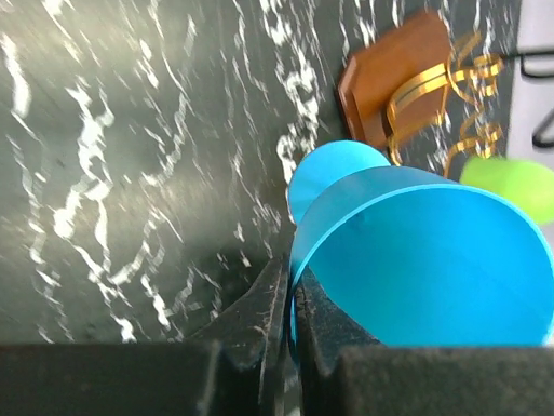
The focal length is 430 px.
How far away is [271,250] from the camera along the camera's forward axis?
45.5 centimetres

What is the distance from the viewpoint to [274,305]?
10.0cm

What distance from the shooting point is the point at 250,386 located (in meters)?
0.046

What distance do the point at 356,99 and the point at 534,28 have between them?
18.73 inches

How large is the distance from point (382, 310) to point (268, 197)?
269 mm

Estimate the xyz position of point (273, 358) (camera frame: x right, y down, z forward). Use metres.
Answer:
(0.000, 0.026, 0.072)

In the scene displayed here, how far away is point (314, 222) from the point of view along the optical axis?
0.143m

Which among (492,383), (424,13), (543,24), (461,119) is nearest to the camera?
(492,383)

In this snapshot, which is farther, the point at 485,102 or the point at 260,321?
the point at 485,102

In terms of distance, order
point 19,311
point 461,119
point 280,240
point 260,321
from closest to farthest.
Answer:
point 260,321 < point 19,311 < point 280,240 < point 461,119

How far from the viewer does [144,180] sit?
0.353 meters

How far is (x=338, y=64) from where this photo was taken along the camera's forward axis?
460 millimetres

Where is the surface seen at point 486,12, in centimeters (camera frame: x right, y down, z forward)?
(31.8, -29.7, 62.8)

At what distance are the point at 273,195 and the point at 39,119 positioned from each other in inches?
8.67

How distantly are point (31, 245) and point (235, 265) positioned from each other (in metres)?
0.182

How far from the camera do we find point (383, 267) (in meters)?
0.192

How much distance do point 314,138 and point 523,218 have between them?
0.348 m

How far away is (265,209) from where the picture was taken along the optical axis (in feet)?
1.436

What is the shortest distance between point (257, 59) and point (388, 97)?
0.180m

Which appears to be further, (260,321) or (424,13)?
(424,13)

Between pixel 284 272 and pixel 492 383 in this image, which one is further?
pixel 284 272

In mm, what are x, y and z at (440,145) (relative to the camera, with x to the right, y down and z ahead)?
(243, -93, 620)

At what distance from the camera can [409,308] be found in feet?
0.574
